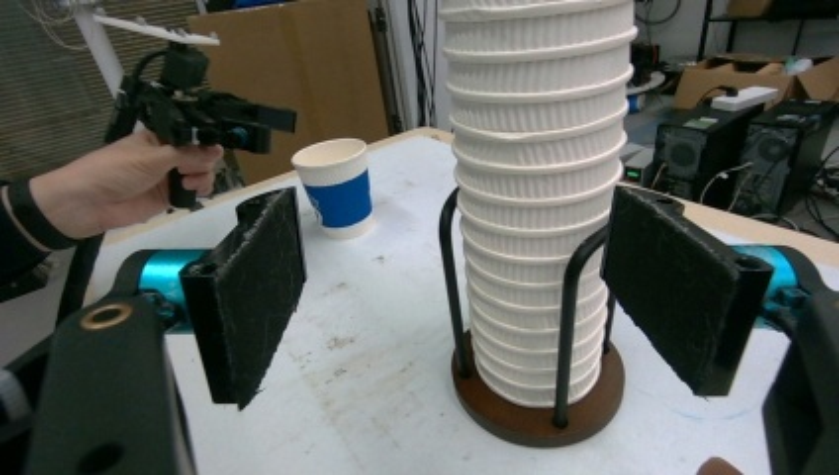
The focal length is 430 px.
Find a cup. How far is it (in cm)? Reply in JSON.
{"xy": [341, 202], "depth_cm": 44.8}
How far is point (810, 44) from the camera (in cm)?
237.1
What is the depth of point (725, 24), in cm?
271.0
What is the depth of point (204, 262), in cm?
7.3
